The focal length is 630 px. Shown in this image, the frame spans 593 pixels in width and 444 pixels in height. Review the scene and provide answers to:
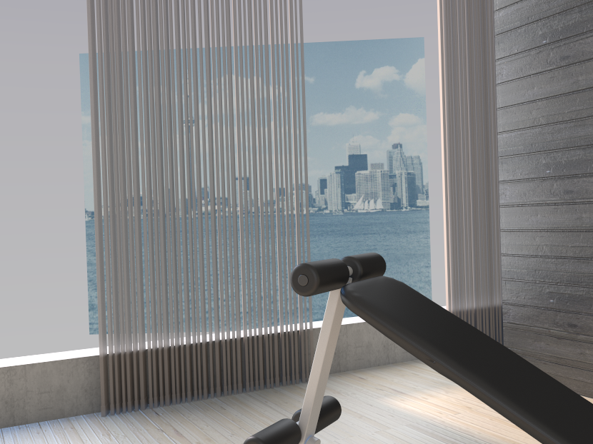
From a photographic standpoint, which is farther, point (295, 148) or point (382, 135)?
point (382, 135)

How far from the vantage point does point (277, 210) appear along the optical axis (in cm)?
323

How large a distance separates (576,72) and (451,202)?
42.9 inches

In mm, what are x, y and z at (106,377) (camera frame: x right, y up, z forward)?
(-858, -700, 2817)

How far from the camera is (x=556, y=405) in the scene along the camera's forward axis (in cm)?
145

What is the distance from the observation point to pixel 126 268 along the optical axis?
284 cm

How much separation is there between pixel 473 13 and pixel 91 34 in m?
2.32

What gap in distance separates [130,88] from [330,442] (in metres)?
1.76

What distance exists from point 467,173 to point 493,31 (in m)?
0.93

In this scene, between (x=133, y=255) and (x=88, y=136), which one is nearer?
(x=133, y=255)

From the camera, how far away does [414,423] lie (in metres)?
2.61

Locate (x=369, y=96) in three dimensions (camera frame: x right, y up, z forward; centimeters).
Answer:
(372, 642, 3248)

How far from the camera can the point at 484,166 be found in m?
3.95

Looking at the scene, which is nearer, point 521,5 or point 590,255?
point 590,255

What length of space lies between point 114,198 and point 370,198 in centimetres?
3002

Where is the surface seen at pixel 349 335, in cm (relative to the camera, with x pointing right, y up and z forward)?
(29, -63, 352)

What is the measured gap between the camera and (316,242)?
107 feet

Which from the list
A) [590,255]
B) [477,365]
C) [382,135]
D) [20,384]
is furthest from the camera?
[382,135]

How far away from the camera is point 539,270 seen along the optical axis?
314 centimetres

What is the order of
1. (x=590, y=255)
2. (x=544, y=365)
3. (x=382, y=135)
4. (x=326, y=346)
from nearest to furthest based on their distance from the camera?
(x=326, y=346) < (x=590, y=255) < (x=544, y=365) < (x=382, y=135)

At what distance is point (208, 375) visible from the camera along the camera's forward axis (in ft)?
10.2

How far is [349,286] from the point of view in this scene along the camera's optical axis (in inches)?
61.9

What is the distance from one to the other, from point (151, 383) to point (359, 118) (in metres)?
30.4
